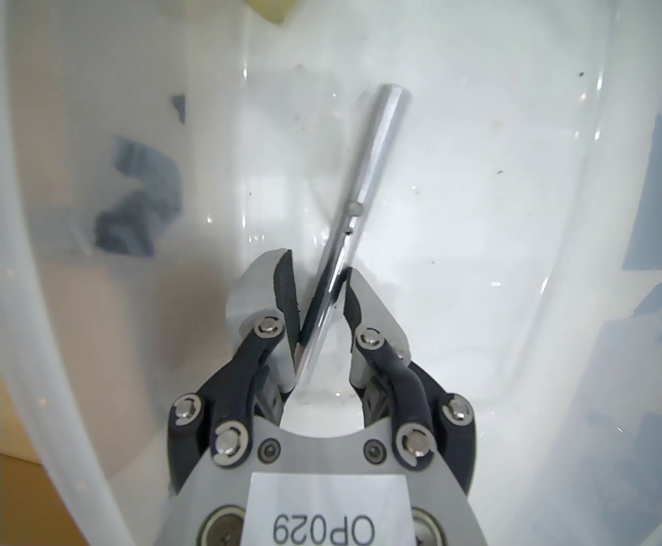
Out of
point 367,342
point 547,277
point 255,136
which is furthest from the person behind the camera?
point 547,277

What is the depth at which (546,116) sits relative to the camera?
11.0 cm

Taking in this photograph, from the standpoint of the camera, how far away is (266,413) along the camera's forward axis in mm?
77

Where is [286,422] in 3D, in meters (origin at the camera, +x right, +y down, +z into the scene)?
(-0.023, 0.093, 0.158)

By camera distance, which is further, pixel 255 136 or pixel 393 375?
pixel 255 136

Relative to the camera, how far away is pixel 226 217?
0.12 m

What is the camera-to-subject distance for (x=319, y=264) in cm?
13.1

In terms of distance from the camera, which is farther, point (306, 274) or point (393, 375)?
point (306, 274)

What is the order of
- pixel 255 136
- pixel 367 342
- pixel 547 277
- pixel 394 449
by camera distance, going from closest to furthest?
pixel 394 449 < pixel 367 342 < pixel 255 136 < pixel 547 277

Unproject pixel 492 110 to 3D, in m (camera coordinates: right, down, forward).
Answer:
(0.080, -0.079, 0.110)

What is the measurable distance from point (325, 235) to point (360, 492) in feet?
0.33

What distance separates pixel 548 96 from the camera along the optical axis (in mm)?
107

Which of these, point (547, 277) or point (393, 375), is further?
point (547, 277)

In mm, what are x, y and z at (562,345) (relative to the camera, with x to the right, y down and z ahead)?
(156, 43, 150)

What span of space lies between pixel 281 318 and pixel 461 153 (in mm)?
113

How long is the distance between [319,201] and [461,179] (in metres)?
0.07

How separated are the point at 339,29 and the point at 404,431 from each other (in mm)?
150

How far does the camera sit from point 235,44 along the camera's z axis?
100 millimetres

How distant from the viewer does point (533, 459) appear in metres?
0.18

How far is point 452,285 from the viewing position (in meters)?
0.14

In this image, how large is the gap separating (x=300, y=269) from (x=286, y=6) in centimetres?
11.2

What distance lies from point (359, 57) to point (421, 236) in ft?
0.28

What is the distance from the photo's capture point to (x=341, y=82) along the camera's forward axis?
10.6 centimetres
